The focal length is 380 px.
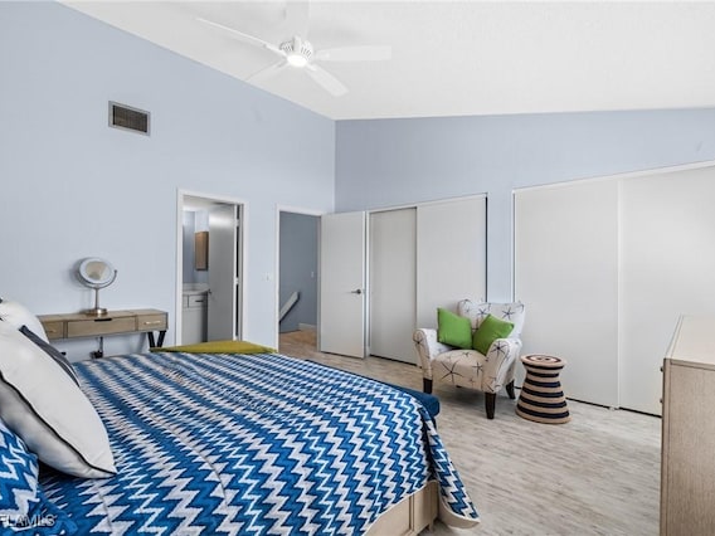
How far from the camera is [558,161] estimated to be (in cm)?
337

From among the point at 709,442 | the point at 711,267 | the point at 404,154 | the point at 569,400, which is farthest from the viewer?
the point at 404,154

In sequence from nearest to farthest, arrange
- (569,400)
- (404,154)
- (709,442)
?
(709,442)
(569,400)
(404,154)

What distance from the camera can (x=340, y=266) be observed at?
5145mm

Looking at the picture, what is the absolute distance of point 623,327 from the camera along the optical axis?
9.89 ft

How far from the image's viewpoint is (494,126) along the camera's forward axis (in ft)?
12.4

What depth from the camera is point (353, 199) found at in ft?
16.9

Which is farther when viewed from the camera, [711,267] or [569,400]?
[569,400]

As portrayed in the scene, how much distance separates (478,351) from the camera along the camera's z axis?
3.28 meters

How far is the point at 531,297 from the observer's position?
11.5 feet

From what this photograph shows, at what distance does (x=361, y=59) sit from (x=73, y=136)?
2.44 metres

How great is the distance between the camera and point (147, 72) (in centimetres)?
355

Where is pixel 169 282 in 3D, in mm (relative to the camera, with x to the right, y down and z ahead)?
(-1823, 141, 3721)

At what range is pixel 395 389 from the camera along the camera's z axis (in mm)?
1736

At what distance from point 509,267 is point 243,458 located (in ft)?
10.5

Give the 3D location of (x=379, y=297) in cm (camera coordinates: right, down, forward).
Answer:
(30, 39, 495)

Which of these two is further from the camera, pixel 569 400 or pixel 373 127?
pixel 373 127

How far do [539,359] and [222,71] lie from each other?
4.20 m

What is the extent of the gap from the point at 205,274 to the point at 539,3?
5348 millimetres

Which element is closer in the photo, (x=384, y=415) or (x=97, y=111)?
(x=384, y=415)

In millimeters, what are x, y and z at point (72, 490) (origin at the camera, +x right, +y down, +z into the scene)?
(-688, 538, 935)

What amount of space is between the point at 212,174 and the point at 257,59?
122 centimetres

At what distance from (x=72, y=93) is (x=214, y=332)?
2.81 meters
